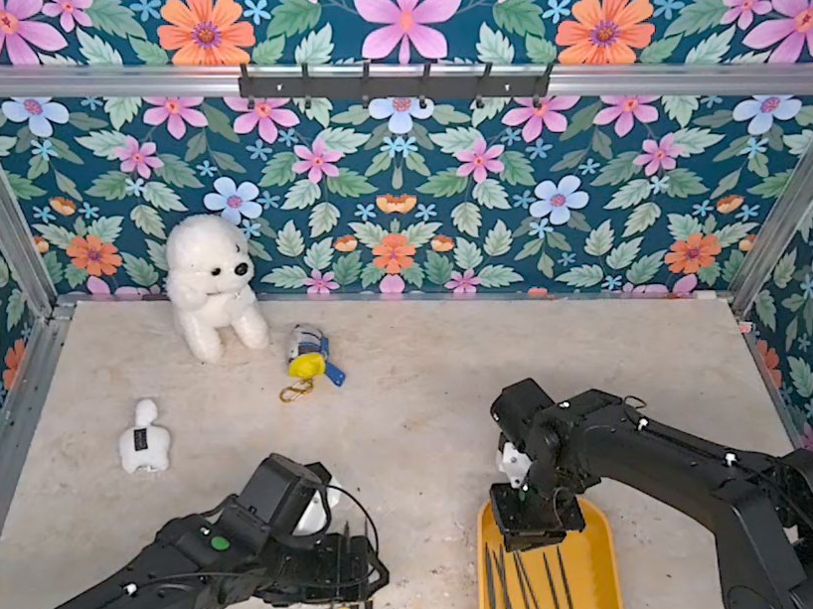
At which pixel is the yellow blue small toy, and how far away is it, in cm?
(306, 353), 109.6 cm
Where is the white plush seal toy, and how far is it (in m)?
(210, 267), 1.028 m
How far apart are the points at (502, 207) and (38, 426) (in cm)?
77.7
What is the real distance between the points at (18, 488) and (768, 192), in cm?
118.4
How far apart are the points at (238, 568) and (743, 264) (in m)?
1.018
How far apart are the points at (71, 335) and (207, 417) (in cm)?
29.9
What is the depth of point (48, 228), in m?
1.162
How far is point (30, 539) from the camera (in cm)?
95.6
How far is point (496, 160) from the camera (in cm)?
107.2
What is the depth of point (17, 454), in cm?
107.5
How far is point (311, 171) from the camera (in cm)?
108.5
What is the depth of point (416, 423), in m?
1.075
